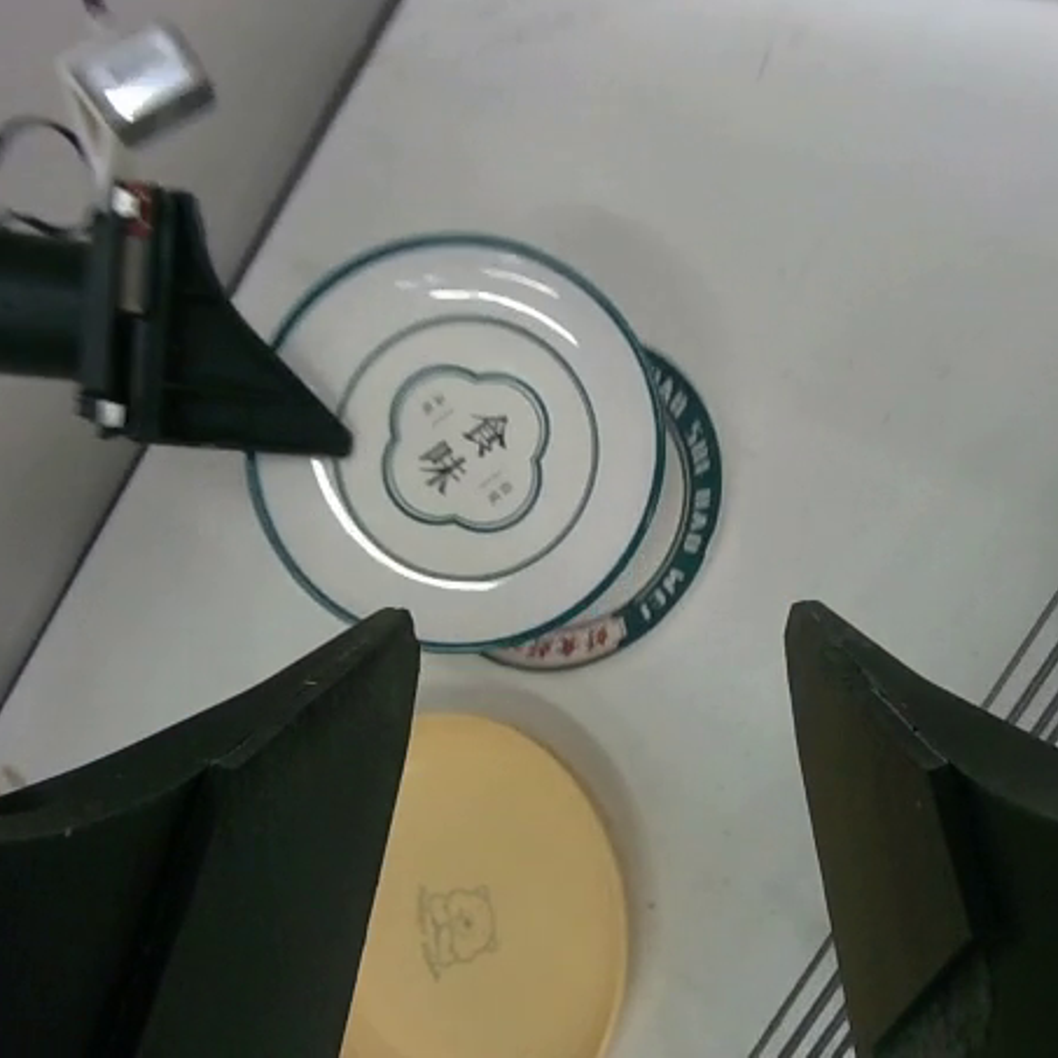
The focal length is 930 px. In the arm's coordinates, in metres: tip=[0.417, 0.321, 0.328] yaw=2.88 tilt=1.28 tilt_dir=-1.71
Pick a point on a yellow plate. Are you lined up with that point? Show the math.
Yellow plate: at (496, 954)
Where the gripper would land if lowered straight down: (874, 778)
Gap right in the image ≈ -0.183 m
Gap up in the image ≈ -0.072 m
Image right, in the arm's axes = (cos(yaw), sin(yaw)) = (cos(2.88), sin(2.88)) = (-0.966, 0.259)
Image up, in the arm's axes = (-sin(yaw), cos(yaw)) = (-0.259, -0.966)
Move = gap right · image right + gap up · image up = -0.183 · (-0.966, 0.259) + (-0.072) · (-0.259, -0.966) = (0.195, 0.022) m
New position = tip + move = (0.417, 0.321) + (0.195, 0.022) = (0.612, 0.343) m
Length of the move = √(0.195² + 0.022²) = 0.196 m
Lined up (within 0.02 m)? 0.196 ≥ 0.02, so no
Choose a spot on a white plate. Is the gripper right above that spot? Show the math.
White plate: at (484, 507)
Where the gripper would land if lowered straight down: (874, 778)
Gap right in the image ≈ -0.145 m
Gap up in the image ≈ 0.115 m
Image right, in the arm's axes = (cos(yaw), sin(yaw)) = (cos(2.88), sin(2.88)) = (-0.966, 0.259)
Image up, in the arm's axes = (-sin(yaw), cos(yaw)) = (-0.259, -0.966)
Move = gap right · image right + gap up · image up = -0.145 · (-0.966, 0.259) + 0.115 · (-0.259, -0.966) = (0.110, -0.149) m
New position = tip + move = (0.417, 0.321) + (0.110, -0.149) = (0.527, 0.172) m
Length of the move = √(0.110² + (-0.149)²) = 0.185 m
Lined up (within 0.02 m)? 0.185 ≥ 0.02, so no
